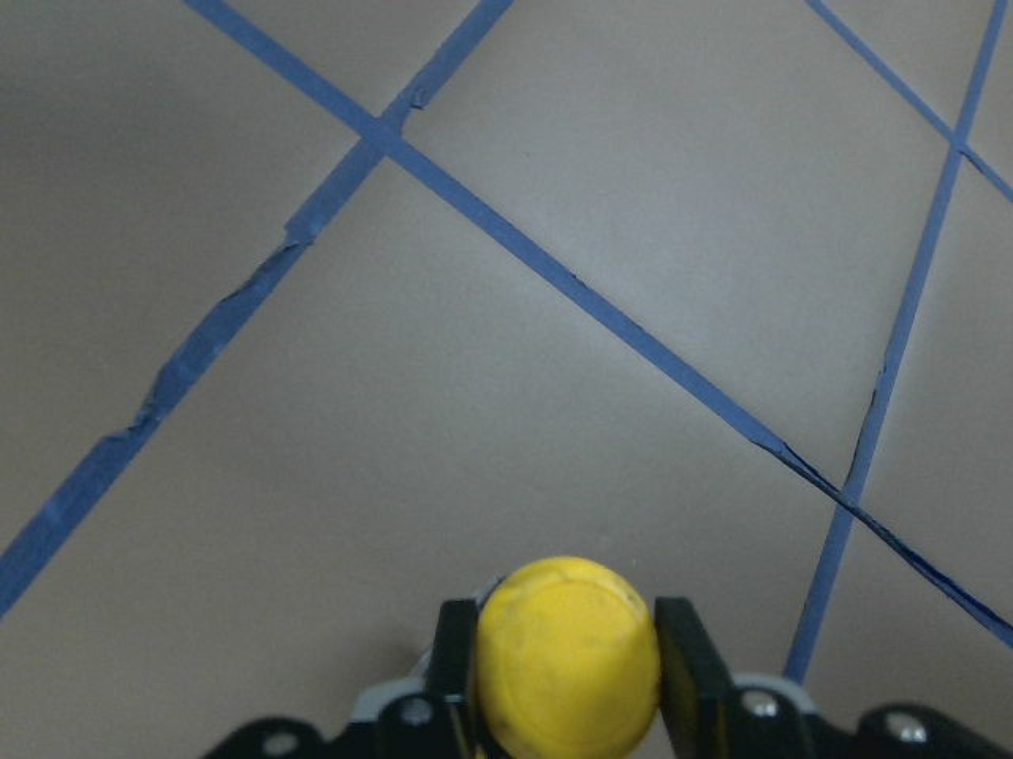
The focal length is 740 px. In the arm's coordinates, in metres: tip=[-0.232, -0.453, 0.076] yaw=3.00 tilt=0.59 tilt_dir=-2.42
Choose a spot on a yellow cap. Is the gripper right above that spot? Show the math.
Yellow cap: pixel (567, 664)
Going straight down, the gripper lands at: (563, 644)
Error right in the picture ≈ -0.008 m
Error up in the picture ≈ -0.003 m
Picture right, in the arm's axes = (cos(yaw), sin(yaw)) = (cos(3.00), sin(3.00)) = (-0.990, 0.141)
Picture up, in the arm's axes = (-sin(yaw), cos(yaw)) = (-0.141, -0.990)
Move = error right × picture right + error up × picture up = -0.008 × (-0.990, 0.141) + (-0.003) × (-0.141, -0.990) = (0.008, 0.002) m
Target = tip + move = (-0.232, -0.453) + (0.008, 0.002) = (-0.224, -0.451) m
Distance to move = √(0.008² + 0.002²) = 0.008 m
Lined up (within 0.02 m)? 0.008 < 0.02, so yes
